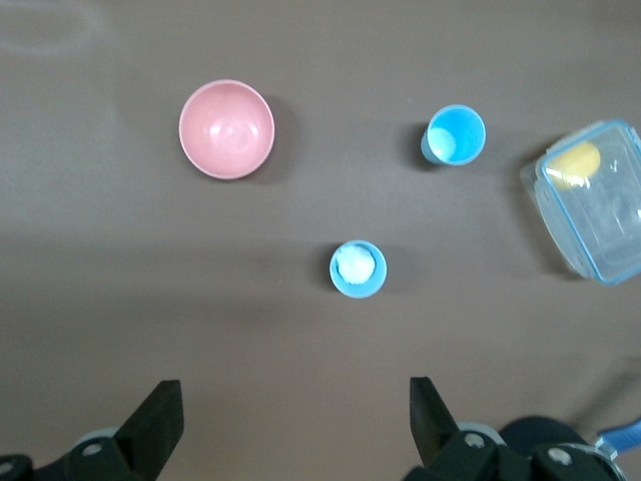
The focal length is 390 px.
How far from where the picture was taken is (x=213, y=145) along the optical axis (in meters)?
0.574

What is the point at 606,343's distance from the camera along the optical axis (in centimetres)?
60.5

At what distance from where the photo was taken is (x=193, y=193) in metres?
0.597

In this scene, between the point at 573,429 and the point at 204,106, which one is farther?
the point at 573,429

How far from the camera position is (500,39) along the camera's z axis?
564 mm

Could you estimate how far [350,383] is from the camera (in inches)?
24.47

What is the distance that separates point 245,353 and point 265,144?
12.86 inches

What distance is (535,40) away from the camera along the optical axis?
22.18 inches

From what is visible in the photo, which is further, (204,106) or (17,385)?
(17,385)

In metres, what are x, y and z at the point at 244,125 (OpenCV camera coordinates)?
(-0.116, -0.173, 0.574)

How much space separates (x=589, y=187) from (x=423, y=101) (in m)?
0.258

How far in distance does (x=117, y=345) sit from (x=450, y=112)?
0.618 metres

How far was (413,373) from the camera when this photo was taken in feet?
2.027

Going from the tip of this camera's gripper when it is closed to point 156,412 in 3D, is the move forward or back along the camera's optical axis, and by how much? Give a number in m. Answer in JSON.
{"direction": "back", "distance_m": 0.038}

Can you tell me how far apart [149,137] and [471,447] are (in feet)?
2.013

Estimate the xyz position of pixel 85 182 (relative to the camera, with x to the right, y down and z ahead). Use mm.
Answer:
(-369, -92, 598)

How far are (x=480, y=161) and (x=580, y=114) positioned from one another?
0.531ft

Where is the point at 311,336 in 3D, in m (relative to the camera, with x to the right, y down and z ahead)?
(-0.017, 0.149, 0.616)

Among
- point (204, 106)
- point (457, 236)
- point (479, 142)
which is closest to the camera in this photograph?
point (479, 142)

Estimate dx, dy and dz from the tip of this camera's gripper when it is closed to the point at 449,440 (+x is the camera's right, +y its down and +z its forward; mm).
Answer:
(47, -4, -55)

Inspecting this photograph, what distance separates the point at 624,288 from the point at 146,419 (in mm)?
708

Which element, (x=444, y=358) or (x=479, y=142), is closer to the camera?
(x=479, y=142)

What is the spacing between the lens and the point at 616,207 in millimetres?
528

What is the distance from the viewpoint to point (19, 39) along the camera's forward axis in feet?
1.901

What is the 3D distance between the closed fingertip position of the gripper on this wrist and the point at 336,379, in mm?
486

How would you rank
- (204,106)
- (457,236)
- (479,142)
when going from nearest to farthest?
(479,142), (204,106), (457,236)

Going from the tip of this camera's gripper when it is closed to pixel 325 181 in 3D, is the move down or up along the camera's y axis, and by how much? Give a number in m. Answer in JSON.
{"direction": "up", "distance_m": 0.151}
